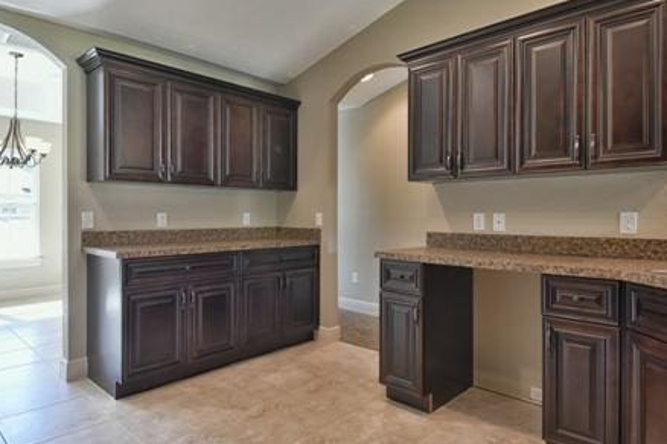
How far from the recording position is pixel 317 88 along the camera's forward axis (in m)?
4.41

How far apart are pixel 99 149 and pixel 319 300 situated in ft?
7.77

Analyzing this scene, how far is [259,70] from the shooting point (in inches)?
173

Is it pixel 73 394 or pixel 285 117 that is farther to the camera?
pixel 285 117

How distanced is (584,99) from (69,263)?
3.64 meters

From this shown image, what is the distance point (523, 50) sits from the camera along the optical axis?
8.62 feet

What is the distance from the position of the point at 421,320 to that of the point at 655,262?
132cm

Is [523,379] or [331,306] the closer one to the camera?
[523,379]

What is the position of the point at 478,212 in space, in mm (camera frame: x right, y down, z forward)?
(1064, -74, 3194)

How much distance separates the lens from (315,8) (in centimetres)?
356

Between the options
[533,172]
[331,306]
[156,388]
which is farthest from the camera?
[331,306]

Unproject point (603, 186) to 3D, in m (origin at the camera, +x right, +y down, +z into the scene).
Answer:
(1.64, -0.22, 2.65)

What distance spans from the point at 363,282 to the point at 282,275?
195cm

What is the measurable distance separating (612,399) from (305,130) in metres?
3.46

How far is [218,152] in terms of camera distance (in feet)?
12.8

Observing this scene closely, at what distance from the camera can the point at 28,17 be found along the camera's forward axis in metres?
3.09

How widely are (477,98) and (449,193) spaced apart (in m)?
0.78

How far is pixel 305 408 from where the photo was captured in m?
2.87

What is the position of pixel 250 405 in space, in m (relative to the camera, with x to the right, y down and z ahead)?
(-0.55, 1.21, 2.92)

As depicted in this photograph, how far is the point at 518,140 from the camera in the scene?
2674 millimetres

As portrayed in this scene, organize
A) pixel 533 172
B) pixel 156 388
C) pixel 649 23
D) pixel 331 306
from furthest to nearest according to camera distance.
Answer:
pixel 331 306 → pixel 156 388 → pixel 533 172 → pixel 649 23

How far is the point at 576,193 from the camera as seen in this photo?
2753 millimetres
